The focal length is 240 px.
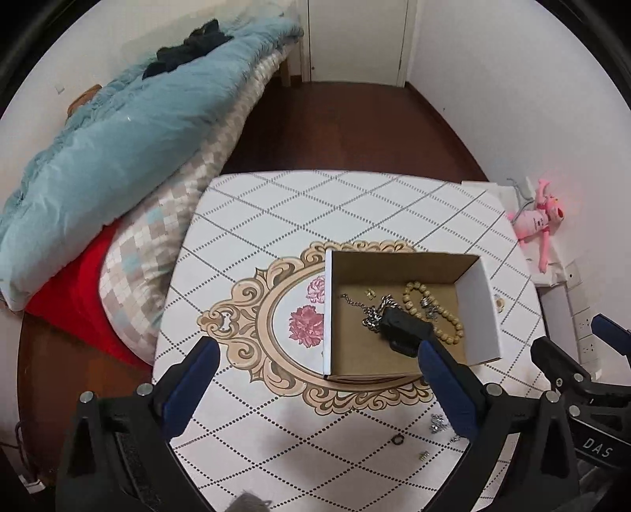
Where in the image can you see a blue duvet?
(118, 150)

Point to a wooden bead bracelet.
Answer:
(434, 311)

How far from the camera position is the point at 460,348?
0.243 meters

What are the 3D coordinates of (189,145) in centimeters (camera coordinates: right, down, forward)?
(-24.4, -23.5, 37.5)

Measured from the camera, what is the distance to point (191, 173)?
397 mm

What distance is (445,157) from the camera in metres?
1.122

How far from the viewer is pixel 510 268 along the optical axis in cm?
29.5

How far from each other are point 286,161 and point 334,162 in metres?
0.228

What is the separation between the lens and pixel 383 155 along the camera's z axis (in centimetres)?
109.8

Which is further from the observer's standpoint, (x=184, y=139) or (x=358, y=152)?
(x=358, y=152)

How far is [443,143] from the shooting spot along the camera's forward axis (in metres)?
1.194

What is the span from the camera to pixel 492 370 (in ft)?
0.747

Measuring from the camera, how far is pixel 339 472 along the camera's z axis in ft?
0.608

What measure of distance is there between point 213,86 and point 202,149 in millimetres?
162

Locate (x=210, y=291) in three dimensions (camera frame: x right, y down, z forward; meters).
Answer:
(-0.135, 0.030, 0.286)

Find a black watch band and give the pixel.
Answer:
(402, 327)

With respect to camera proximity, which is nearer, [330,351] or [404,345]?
[330,351]

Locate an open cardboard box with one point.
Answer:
(483, 311)

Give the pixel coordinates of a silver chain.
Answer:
(375,311)

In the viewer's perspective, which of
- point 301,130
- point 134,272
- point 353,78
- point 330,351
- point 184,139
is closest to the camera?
point 330,351

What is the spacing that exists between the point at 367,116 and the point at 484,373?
1549mm

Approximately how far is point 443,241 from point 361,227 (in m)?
0.125
